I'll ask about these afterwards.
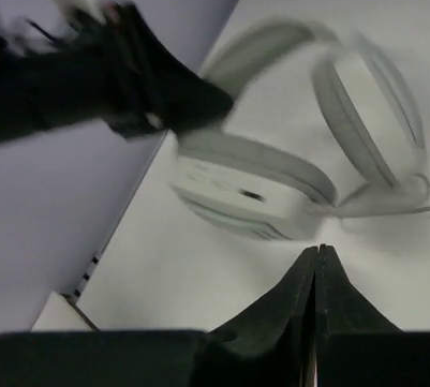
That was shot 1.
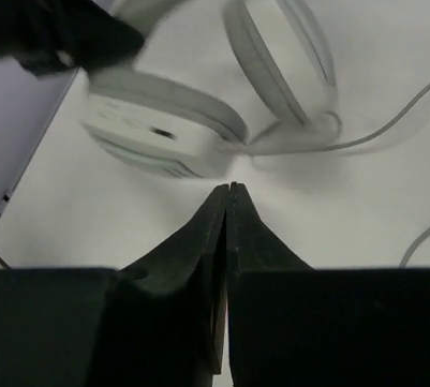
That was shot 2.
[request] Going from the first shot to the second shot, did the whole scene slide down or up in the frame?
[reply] Up.
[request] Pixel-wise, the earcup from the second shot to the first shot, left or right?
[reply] Right.
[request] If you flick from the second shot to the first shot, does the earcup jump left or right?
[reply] Right.
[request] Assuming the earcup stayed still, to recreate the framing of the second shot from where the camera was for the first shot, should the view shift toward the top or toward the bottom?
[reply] Toward the bottom.
